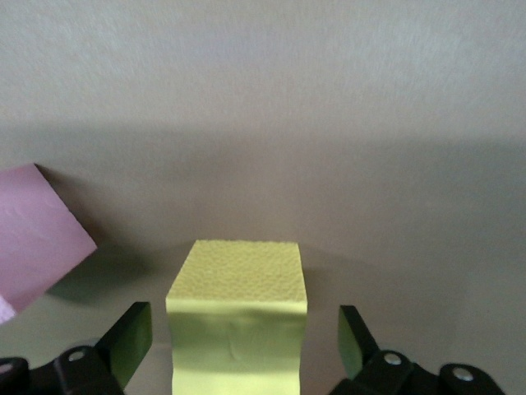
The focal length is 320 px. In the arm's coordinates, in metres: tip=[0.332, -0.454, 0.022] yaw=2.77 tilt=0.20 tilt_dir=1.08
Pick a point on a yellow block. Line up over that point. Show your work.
Yellow block: at (237, 316)
Spot straight below the gripper: (245, 321)
Offset right in the image ≈ -0.001 m
Offset up in the image ≈ 0.023 m
Image right, in the arm's axes = (cos(yaw), sin(yaw)) = (cos(2.77), sin(2.77)) = (-0.932, 0.363)
Image up, in the arm's axes = (-sin(yaw), cos(yaw)) = (-0.363, -0.932)
Move = offset right × image right + offset up × image up = -0.001 × (-0.932, 0.363) + 0.023 × (-0.363, -0.932) = (-0.007, -0.022) m
Goal = tip + move = (0.332, -0.454) + (-0.007, -0.022) = (0.325, -0.476) m
Length of the move = √((-0.007)² + (-0.022)²) = 0.023 m
Already lined up (within 0.02 m)? 0.023 ≥ 0.02, so no
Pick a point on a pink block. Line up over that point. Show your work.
Pink block: at (37, 239)
Spot straight below the gripper: (245, 321)
Offset right in the image ≈ -0.098 m
Offset up in the image ≈ 0.048 m
Image right, in the arm's axes = (cos(yaw), sin(yaw)) = (cos(2.77), sin(2.77)) = (-0.932, 0.363)
Image up, in the arm's axes = (-sin(yaw), cos(yaw)) = (-0.363, -0.932)
Move = offset right × image right + offset up × image up = -0.098 × (-0.932, 0.363) + 0.048 × (-0.363, -0.932) = (0.074, -0.080) m
Goal = tip + move = (0.332, -0.454) + (0.074, -0.080) = (0.406, -0.534) m
Length of the move = √(0.074² + (-0.080)²) = 0.109 m
Already lined up (within 0.02 m)? 0.109 ≥ 0.02, so no
